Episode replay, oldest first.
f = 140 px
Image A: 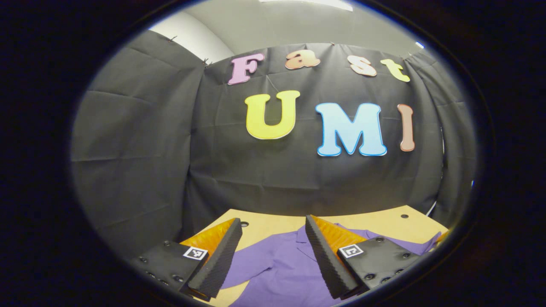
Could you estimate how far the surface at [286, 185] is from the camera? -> Roughly 75.0 cm.
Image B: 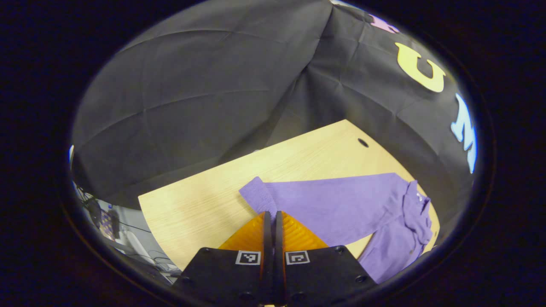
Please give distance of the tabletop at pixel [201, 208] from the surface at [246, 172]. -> Roughly 9.8 cm.
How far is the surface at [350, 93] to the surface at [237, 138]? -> Roughly 79.2 cm.
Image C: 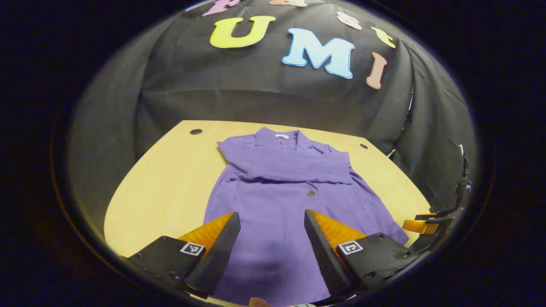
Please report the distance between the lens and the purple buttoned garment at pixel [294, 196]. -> Roughly 31.0 cm.
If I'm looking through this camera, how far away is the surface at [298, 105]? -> Roughly 70.1 cm.
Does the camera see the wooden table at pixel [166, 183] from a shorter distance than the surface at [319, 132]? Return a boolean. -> True
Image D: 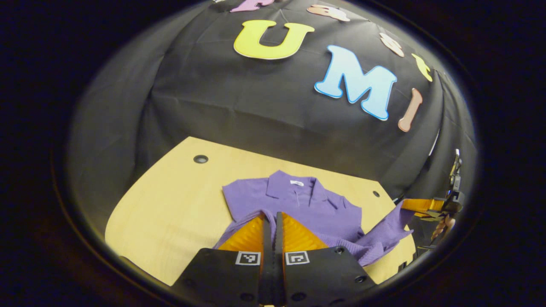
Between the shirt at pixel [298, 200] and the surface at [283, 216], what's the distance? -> Roughly 32.8 cm.
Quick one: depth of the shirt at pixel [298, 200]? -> Roughly 43.7 cm.
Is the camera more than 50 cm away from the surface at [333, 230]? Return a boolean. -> False
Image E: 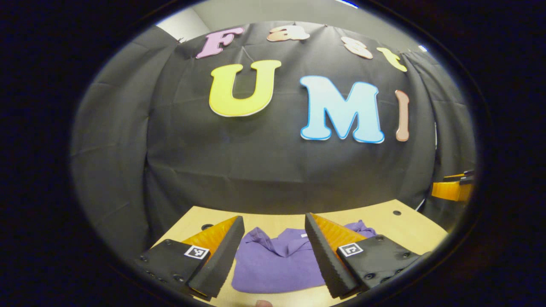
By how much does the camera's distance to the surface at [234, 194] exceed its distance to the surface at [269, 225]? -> Roughly 10.7 cm.
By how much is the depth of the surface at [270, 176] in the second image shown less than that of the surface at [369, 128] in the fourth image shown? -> 33.5 cm.
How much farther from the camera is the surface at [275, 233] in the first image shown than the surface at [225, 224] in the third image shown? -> 42.4 cm.
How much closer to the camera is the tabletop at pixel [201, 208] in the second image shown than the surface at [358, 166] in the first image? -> 48.9 cm.
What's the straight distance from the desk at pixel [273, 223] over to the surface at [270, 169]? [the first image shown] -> Roughly 34.9 cm.
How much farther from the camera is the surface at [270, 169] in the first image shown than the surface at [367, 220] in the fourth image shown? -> 40.0 cm.
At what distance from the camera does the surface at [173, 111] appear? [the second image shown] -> Roughly 45.9 cm.
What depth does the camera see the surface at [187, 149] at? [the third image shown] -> Roughly 42.5 cm.
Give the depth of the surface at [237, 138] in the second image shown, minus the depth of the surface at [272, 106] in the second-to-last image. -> 30.7 cm.
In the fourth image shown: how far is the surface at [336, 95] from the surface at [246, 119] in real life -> Roughly 43.2 cm.
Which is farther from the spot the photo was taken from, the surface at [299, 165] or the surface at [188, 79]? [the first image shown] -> The surface at [188, 79].
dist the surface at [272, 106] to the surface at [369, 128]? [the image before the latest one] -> Roughly 50.7 cm.
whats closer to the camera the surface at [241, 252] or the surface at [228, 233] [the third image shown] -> The surface at [228, 233].
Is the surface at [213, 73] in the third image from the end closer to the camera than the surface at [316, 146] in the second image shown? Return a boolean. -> False
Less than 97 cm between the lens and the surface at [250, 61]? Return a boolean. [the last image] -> True
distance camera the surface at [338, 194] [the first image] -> Roughly 66.2 cm.
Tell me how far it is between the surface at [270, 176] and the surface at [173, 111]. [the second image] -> Roughly 56.1 cm.
